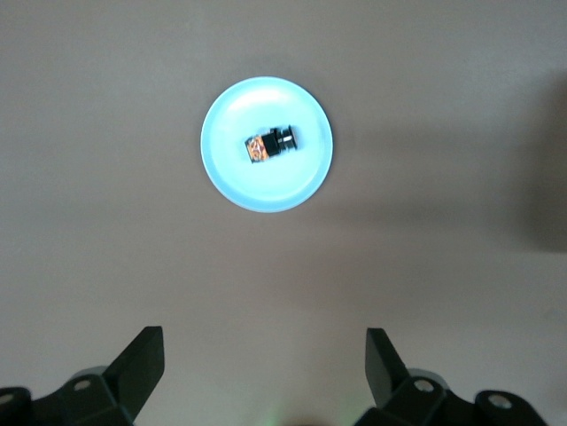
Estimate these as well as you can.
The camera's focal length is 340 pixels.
Q1. For this image, determine the depth of point column 467, row 18. Use cm.
A1. 43 cm.

Q2. the depth at point column 363, row 108, in cm?
A2. 47 cm.

Q3. For point column 208, row 97 and point column 345, row 364, which is farther from the camera?
A3. Point column 345, row 364.

Q4. Quick one: depth of point column 192, row 143, in cm?
A4. 50 cm.

Q5. Depth estimate for point column 200, row 411, please. Use cm.
A5. 66 cm.

Q6. what depth is point column 200, row 14 at
Use cm.
A6. 45 cm.

Q7. Say how far point column 208, row 97 is from point column 467, row 18. Use cm.
A7. 35 cm.

